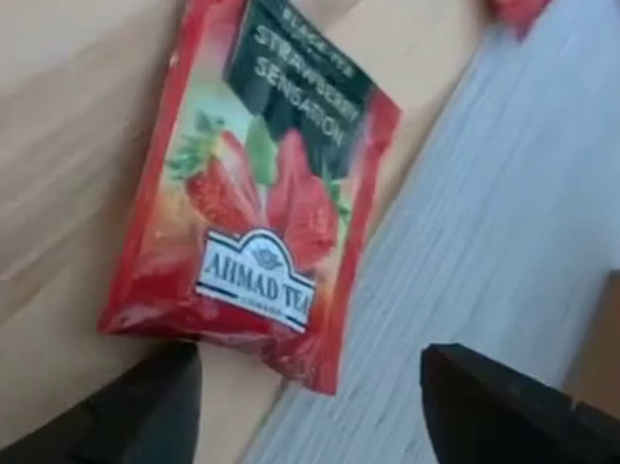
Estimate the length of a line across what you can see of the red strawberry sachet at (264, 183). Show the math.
Physical span ≈ 6.8 cm
Edges: (221, 344), (309, 21)
Apparent span = √((309 − 221)² + (344 − 21)²) = 335 px
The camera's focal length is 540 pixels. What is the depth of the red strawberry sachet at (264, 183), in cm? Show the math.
Distance = focal length × physical span / apparent span = 540 × 6.8 / 335 = 11.0 cm
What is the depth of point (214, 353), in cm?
10.9
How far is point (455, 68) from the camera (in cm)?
15.4
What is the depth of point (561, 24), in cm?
19.7
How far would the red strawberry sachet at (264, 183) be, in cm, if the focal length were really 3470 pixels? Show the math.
Distance = focal length × physical span / apparent span = 3470 × 6.8 / 335 = 70.4 cm
